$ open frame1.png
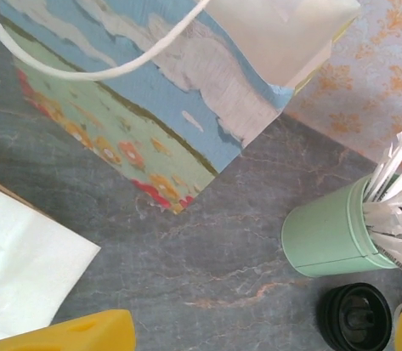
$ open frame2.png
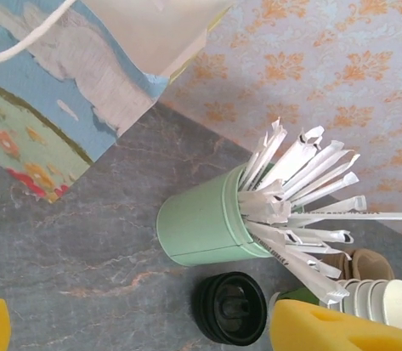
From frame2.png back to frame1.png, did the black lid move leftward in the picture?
no
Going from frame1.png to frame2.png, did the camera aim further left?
no
